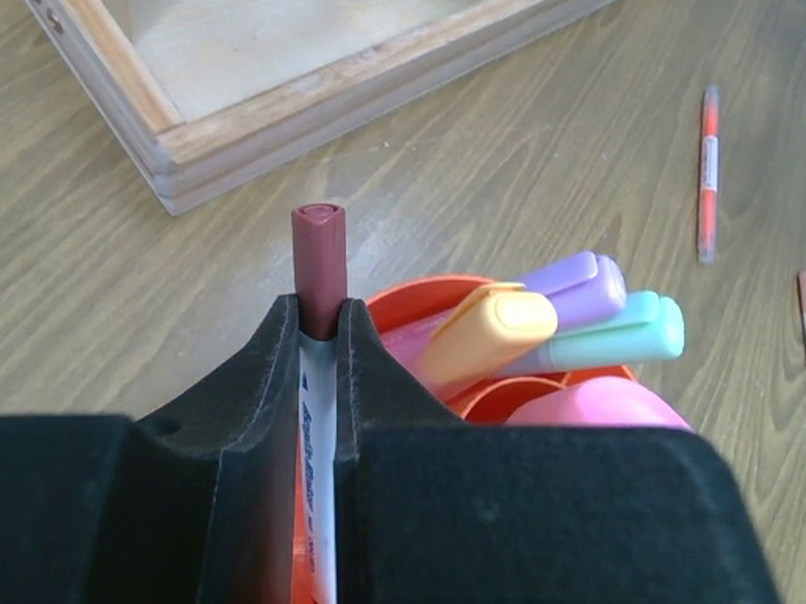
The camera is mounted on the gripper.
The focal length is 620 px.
the highlighter near (500,321) range from camera: 6.3 inches
the orange pen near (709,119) horizontal offset from tool tip: 10.4 inches to the right
lateral gap from the jaws to the highlighter near (500,321): 1.8 inches to the right
remaining gripper advance to the orange pen: 10.3 inches
